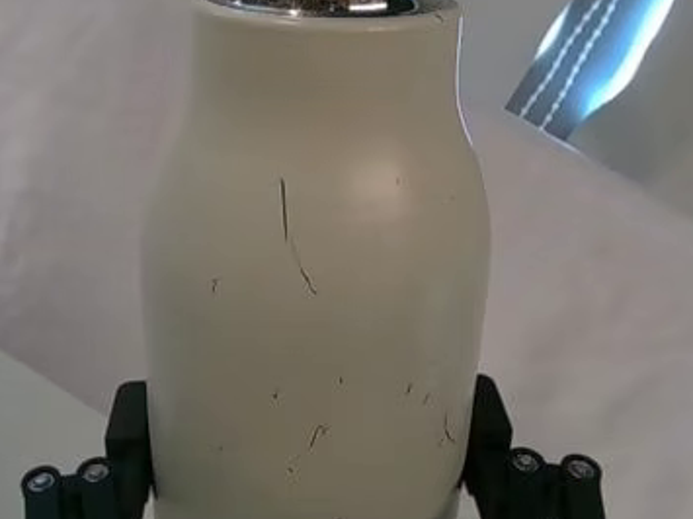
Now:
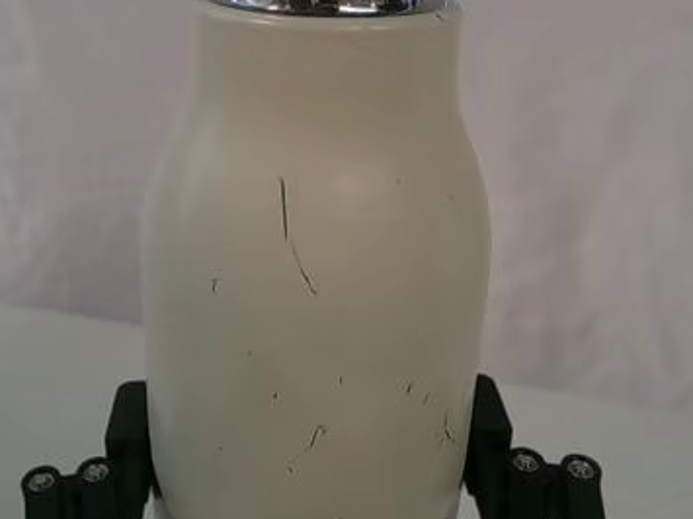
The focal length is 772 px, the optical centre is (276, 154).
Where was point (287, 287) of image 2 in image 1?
moved
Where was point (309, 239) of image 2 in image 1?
moved
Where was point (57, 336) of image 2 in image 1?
[17, 391]
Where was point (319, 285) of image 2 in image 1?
moved
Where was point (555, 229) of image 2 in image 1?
hidden
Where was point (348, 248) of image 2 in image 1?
moved
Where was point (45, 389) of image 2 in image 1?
out of view
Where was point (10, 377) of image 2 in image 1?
out of view
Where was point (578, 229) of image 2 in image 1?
hidden
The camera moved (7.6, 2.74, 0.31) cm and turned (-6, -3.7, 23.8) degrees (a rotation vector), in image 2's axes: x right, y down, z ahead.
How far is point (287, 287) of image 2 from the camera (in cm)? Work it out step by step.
Match in image 1: it moved, so can't triangulate
Depth by eye ≈ 12.7 cm
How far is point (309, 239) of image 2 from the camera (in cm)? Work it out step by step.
Match in image 1: it moved, so can't triangulate
Depth by eye ≈ 12.5 cm
